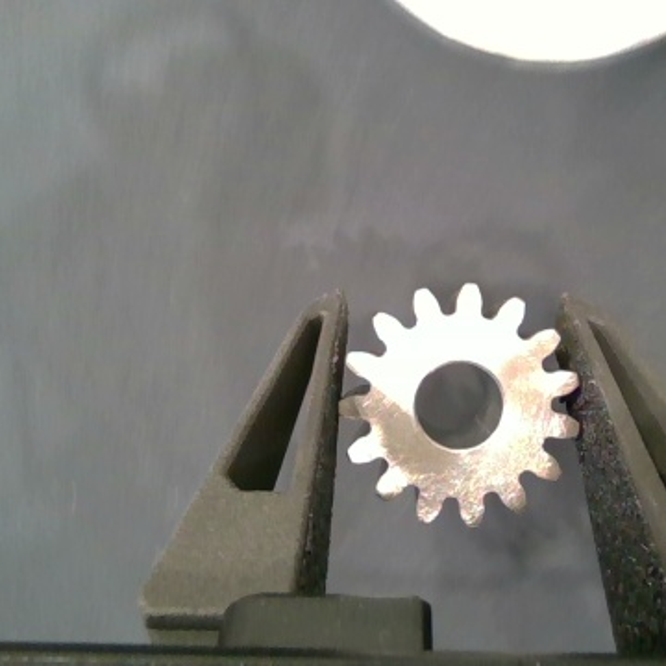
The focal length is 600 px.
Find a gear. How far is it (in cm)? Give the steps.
Location: (450, 339)
Edges: (459, 291), (459, 509)
Apparent size = 509 - 291 = 218 px
Physical size ≈ 3.9 cm
Depth = focal length * physical size / apparent size = 600 * 3.9 / 218 = 10.7 cm
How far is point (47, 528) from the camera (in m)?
0.18
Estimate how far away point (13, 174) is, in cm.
17.3
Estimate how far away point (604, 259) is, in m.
0.17
